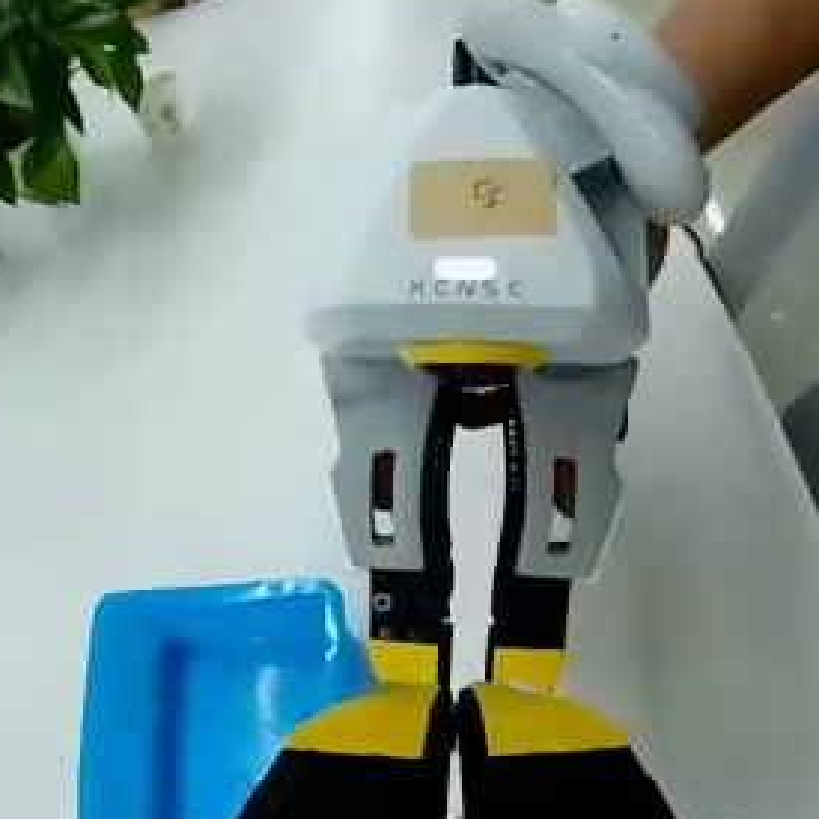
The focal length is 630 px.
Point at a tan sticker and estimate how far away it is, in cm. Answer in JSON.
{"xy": [501, 192], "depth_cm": 10.4}
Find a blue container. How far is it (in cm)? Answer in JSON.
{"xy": [204, 674], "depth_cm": 27.6}
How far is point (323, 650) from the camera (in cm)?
27.5
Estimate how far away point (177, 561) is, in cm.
32.0
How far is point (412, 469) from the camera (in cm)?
17.1
